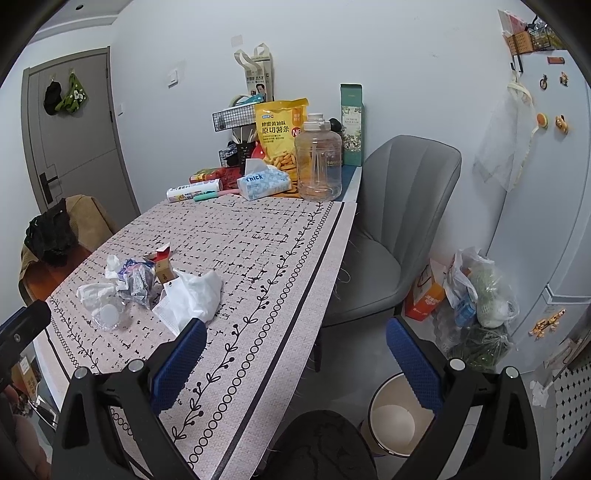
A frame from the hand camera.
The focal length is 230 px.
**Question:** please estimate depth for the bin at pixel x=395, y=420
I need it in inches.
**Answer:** About 20.9 in.

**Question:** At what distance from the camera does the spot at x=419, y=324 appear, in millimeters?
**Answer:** Depth: 1040 mm.

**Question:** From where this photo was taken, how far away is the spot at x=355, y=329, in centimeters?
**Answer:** Maybe 107.3 cm.

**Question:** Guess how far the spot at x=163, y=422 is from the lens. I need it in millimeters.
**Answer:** 164 mm, roughly.

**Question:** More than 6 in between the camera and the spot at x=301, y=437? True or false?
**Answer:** true

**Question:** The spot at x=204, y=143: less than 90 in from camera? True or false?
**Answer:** true

